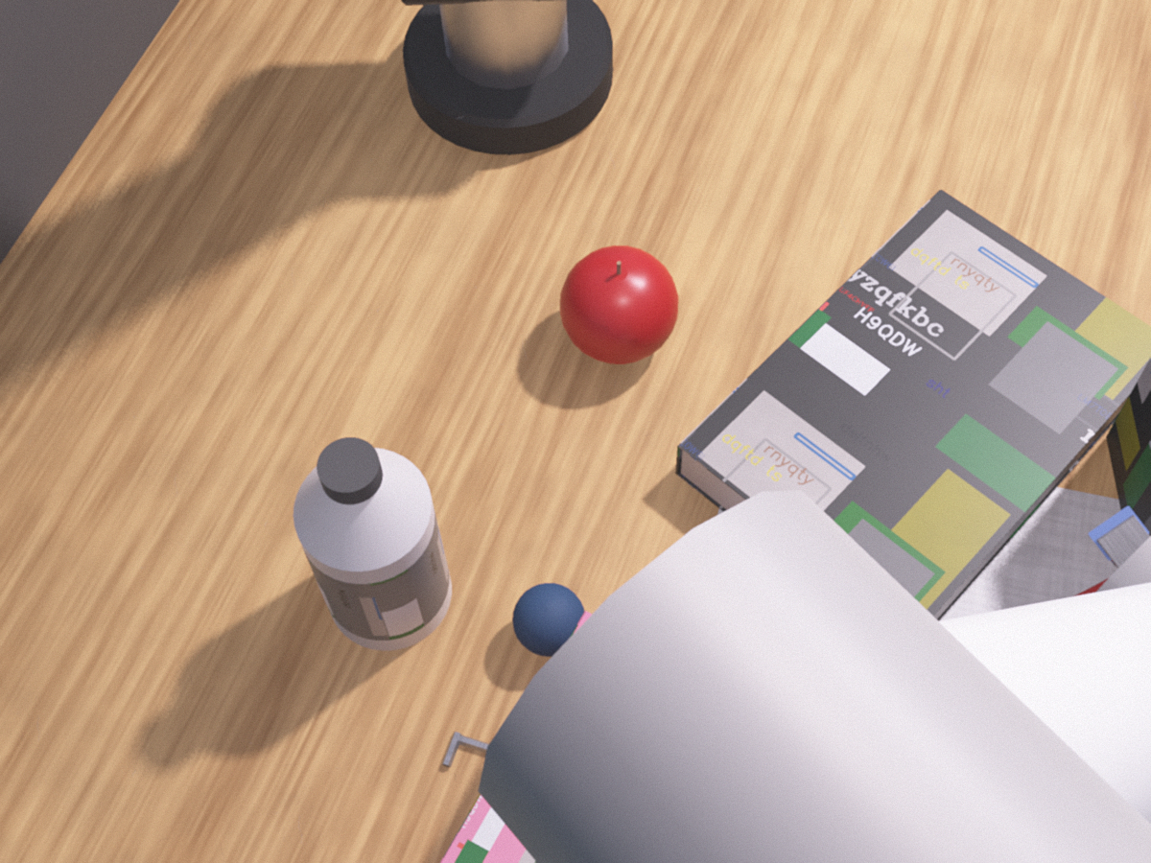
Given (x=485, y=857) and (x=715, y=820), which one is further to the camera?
(x=485, y=857)

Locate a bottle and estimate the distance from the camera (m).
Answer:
(373, 545), 0.749 m

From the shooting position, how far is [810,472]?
2.803 ft

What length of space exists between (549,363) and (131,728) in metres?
0.319

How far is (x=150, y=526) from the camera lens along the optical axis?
888mm

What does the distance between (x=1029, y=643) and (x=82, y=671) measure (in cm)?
60.6

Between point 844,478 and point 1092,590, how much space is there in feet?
0.508

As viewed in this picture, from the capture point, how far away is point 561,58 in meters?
1.007

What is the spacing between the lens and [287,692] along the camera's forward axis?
83.6 cm

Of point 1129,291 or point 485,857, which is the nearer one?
point 485,857

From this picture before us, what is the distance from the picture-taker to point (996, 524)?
32.90 inches

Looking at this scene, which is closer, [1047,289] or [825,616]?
[825,616]

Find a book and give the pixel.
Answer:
(929, 400)

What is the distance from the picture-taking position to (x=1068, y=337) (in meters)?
0.894

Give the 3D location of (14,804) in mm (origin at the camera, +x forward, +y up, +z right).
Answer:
(809, -197, -296)

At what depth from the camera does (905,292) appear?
91.2 cm

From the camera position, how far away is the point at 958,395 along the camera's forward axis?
876 mm

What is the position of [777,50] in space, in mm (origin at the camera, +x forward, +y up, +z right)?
(1055, 262, 139)

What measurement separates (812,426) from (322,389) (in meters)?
0.295
